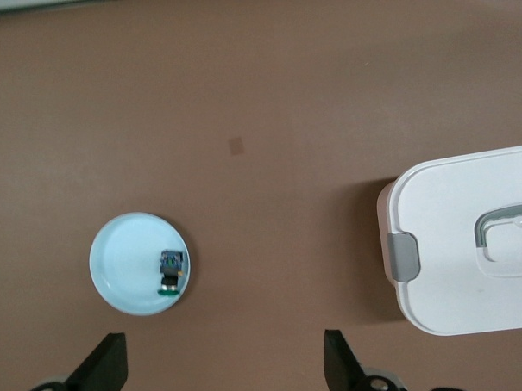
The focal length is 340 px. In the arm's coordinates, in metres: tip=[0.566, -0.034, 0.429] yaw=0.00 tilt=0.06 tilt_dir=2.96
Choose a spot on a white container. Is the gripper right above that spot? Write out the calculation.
White container: pixel (449, 214)
Where the gripper would land: (258, 226)
Gap right in the picture ~ 0.256 m
Gap up in the picture ~ 0.031 m
Picture right, in the arm's axes = (cos(yaw), sin(yaw)) = (cos(0.00), sin(0.00)) = (1.000, 0.000)
Picture up, in the arm's axes = (-sin(yaw), cos(yaw)) = (0.000, 1.000)
Move = gap right * picture right + gap up * picture up = 0.256 * (1.000, 0.000) + 0.031 * (0.000, 1.000) = (0.256, 0.031) m
New position = tip + move = (0.566, -0.034) + (0.256, 0.031) = (0.822, -0.003) m
Length of the move = sqrt(0.256**2 + 0.031**2) = 0.258 m
Lined up (within 0.02 m)? 0.258 >= 0.02, so no
